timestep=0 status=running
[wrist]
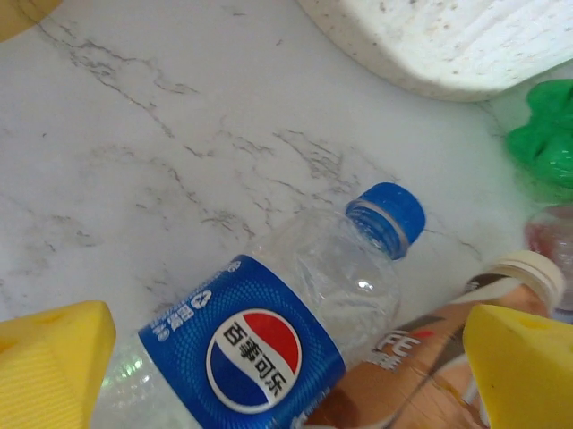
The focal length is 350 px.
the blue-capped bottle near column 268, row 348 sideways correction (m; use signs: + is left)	0.005
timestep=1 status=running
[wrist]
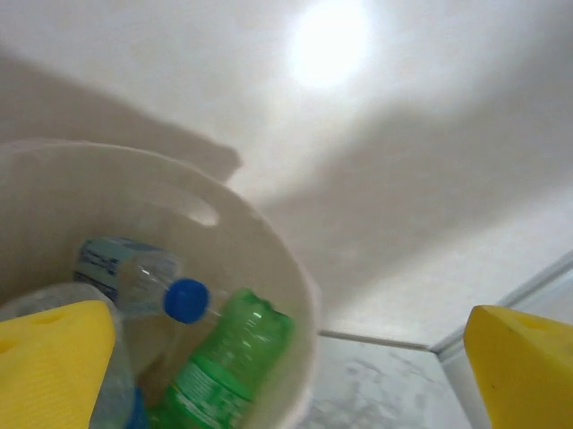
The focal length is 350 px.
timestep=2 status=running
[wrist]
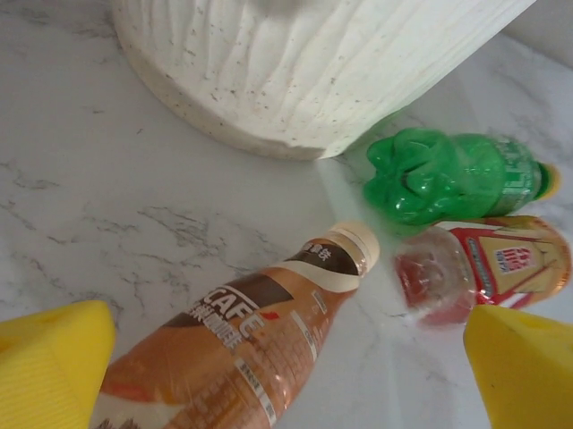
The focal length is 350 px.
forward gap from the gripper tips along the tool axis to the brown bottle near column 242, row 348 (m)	0.017
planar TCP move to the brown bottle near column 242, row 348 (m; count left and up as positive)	(0.017, -0.033)
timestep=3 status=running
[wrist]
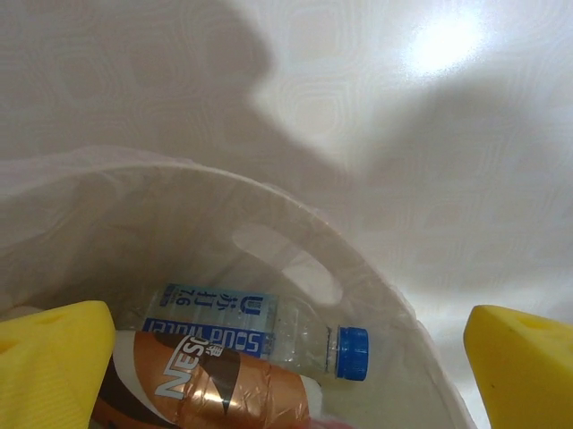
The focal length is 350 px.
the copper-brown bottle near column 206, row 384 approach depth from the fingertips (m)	0.030
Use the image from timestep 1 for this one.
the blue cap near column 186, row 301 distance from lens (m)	0.262
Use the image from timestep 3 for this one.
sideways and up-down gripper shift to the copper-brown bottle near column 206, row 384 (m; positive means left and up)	(0.037, -0.073)
